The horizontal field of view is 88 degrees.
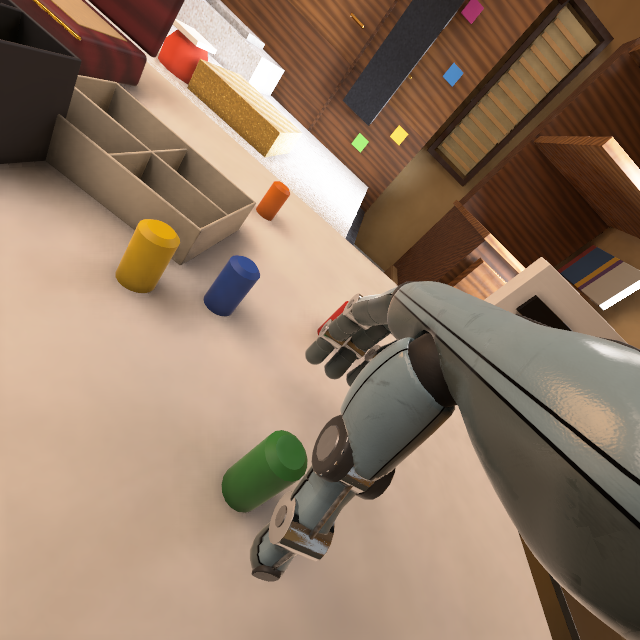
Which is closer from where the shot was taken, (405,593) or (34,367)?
(34,367)

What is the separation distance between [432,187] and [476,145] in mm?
445

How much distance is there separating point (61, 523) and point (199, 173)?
373 millimetres

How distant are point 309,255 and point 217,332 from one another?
0.276 meters

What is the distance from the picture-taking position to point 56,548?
5.67 inches

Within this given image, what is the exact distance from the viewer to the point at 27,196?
9.95 inches

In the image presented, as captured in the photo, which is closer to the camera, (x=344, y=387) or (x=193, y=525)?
(x=193, y=525)

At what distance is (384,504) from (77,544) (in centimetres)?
22.2

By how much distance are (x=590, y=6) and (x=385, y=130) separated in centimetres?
151.4

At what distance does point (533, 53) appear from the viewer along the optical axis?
238.6 centimetres

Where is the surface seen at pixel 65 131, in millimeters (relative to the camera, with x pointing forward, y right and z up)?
(272, -209, 155)

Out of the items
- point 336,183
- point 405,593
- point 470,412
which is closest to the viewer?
point 470,412

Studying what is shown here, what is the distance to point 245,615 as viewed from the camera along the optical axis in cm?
17.2

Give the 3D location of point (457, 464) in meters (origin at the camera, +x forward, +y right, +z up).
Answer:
(0.409, 0.170, -0.178)

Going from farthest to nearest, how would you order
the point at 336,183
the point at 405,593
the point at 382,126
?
the point at 382,126 → the point at 336,183 → the point at 405,593

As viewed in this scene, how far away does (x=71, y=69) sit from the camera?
0.251 m

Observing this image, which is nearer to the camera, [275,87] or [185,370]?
[185,370]

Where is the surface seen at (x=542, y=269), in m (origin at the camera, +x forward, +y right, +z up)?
(0.710, 0.477, 0.108)

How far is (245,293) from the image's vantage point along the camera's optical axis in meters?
0.296

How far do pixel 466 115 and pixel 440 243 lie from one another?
1.122 meters

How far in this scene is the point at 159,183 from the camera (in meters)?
0.349

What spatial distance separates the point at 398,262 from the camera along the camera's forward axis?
3.003 metres

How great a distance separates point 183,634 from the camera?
0.152m
